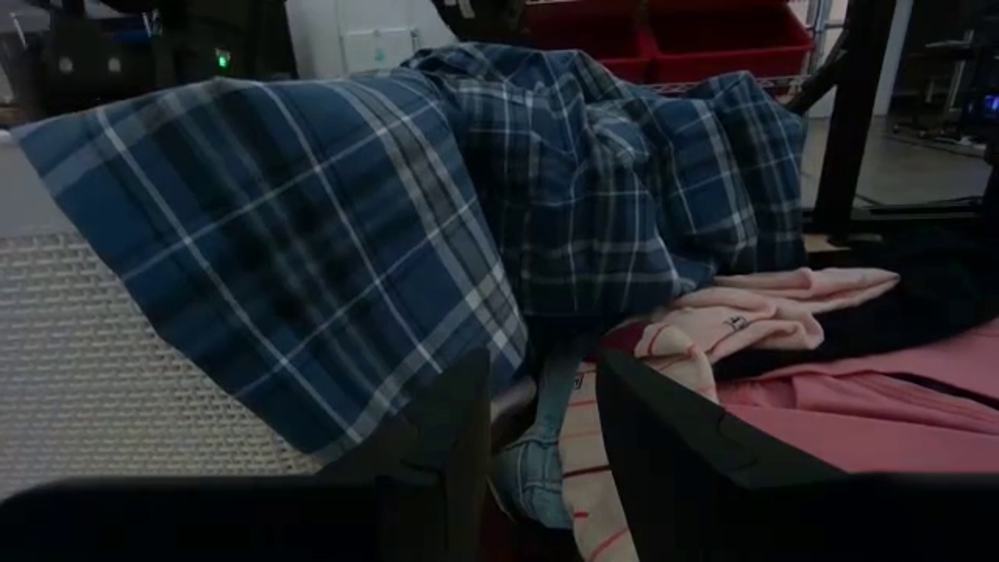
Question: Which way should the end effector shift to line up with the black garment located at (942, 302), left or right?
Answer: right

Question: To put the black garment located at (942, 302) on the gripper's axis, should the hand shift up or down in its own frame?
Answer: down

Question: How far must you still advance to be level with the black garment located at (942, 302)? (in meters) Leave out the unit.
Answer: 0.108

